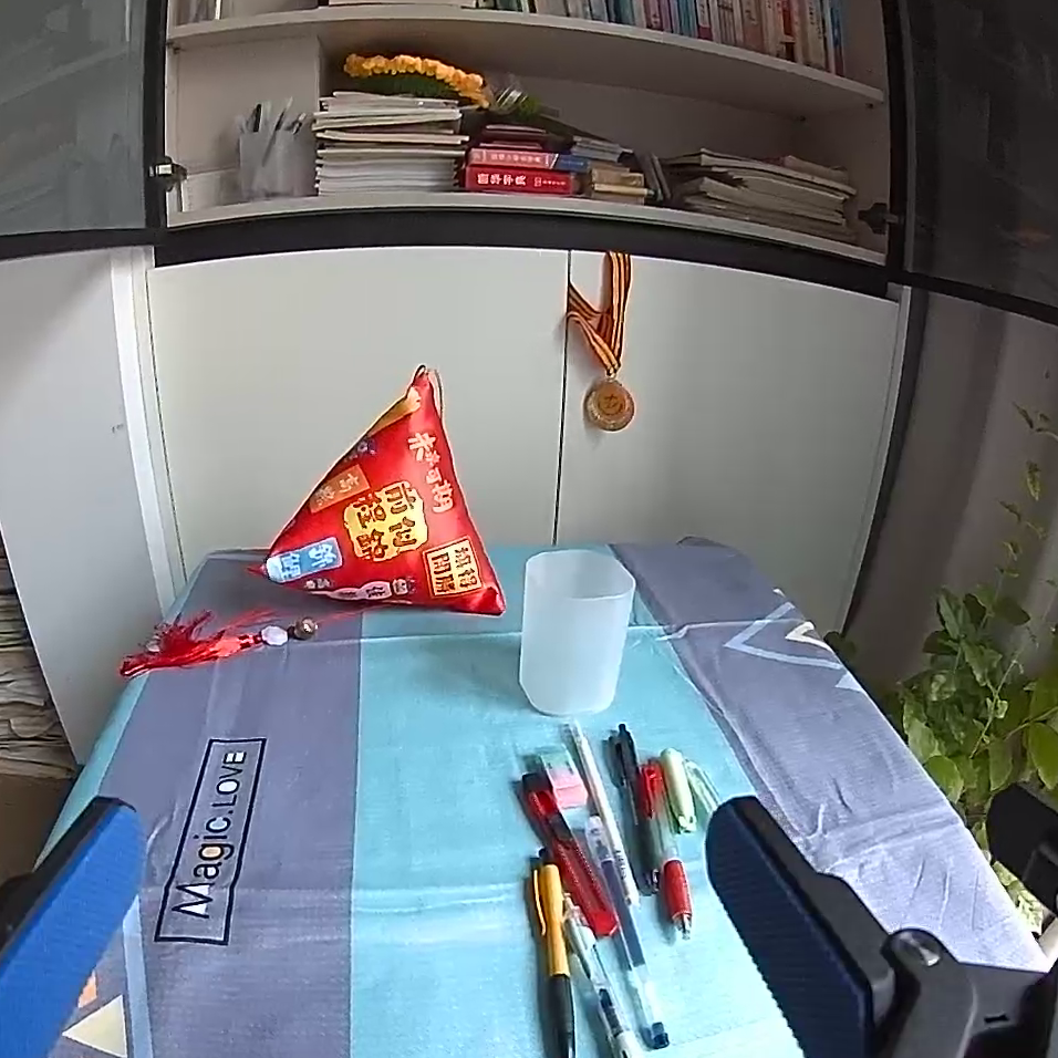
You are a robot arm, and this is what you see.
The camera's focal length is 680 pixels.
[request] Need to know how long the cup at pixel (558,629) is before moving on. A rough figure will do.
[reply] about 0.12 metres
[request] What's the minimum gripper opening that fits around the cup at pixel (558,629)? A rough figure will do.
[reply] about 0.07 metres
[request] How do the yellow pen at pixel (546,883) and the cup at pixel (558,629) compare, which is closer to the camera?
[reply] the yellow pen
